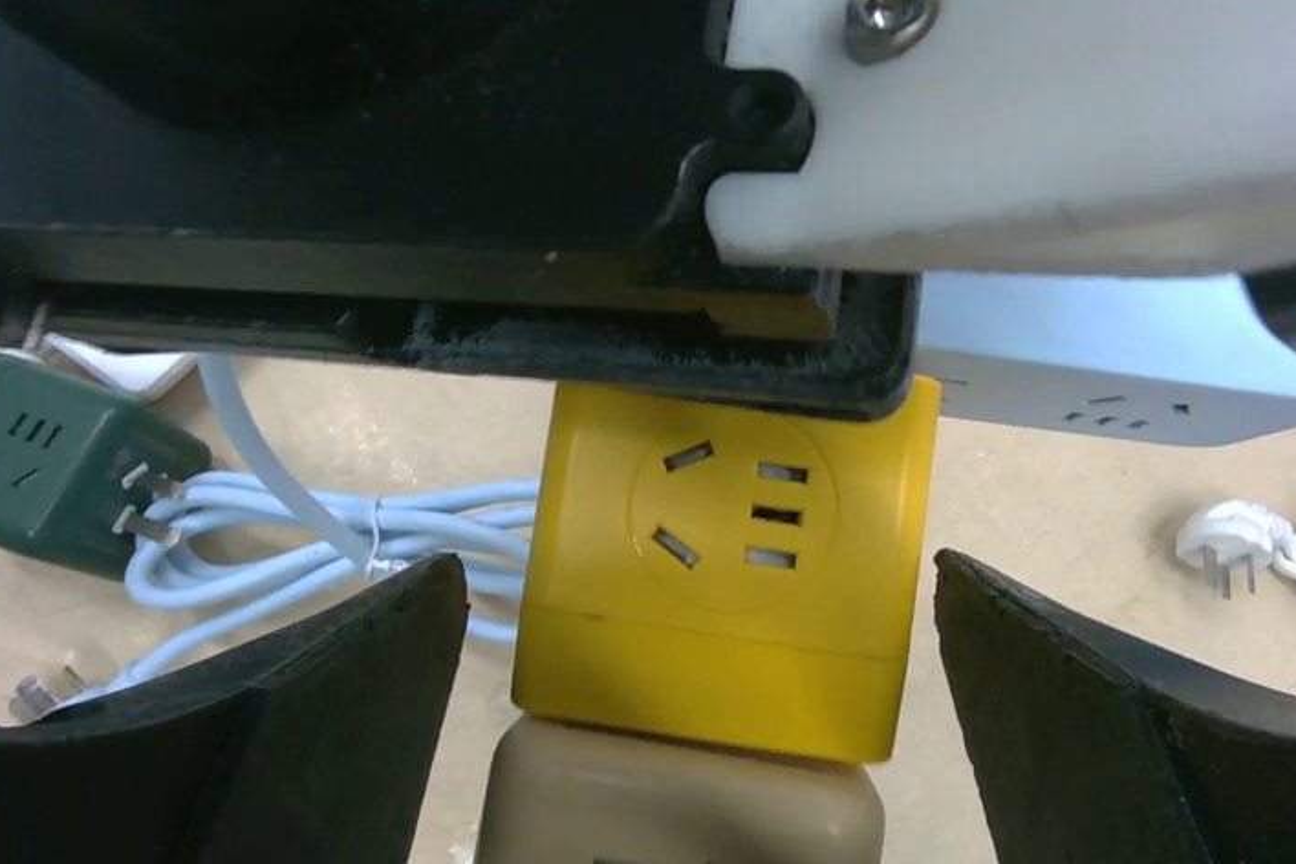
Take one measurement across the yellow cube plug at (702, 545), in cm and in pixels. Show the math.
Real size ~ 5.6 cm
Opposite edges: (537, 523), (918, 575)
Size in pixels = sqrt((918 - 537)**2 + (575 - 523)**2) = 385 px
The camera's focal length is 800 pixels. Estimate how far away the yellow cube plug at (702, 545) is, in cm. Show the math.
Depth = focal length * real size / size in pixels = 800 * 5.6 / 385 = 11.6 cm
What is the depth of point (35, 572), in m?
0.29
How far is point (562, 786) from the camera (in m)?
0.11
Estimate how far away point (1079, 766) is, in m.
0.09
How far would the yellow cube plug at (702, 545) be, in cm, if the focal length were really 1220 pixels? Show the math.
Depth = focal length * real size / size in pixels = 1220 * 5.6 / 385 = 17.7 cm
